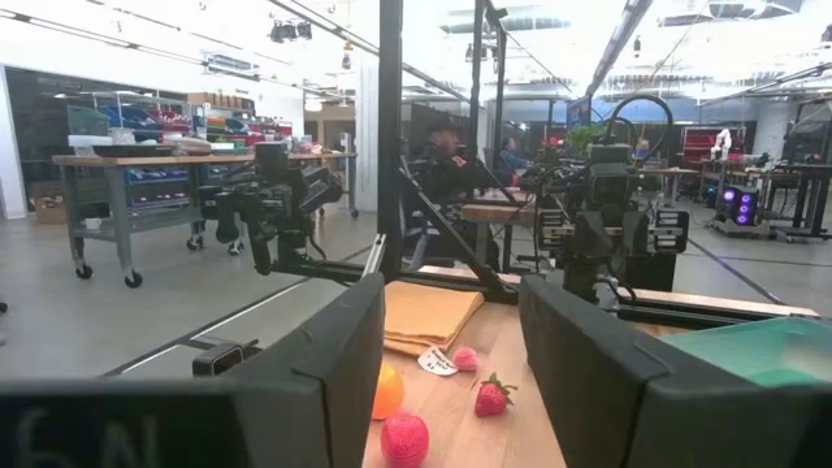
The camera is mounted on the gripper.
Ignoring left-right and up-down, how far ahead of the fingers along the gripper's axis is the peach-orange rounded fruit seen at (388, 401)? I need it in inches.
9.5in
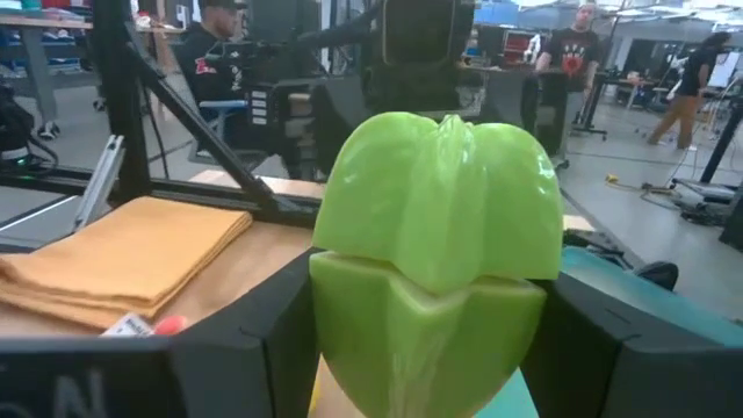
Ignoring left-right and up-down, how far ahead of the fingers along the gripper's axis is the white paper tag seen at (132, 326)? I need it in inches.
7.3in
